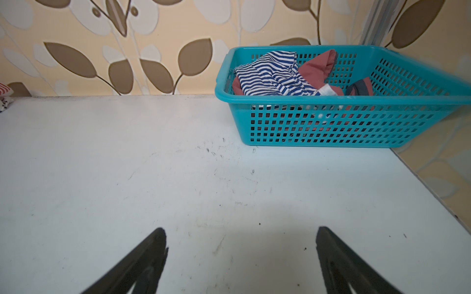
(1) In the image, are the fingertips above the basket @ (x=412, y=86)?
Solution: no
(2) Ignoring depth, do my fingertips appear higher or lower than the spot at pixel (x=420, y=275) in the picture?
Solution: higher
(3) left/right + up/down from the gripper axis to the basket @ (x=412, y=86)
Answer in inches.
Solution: right 12.0 and up 1.6
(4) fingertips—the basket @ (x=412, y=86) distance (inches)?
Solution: 15.2
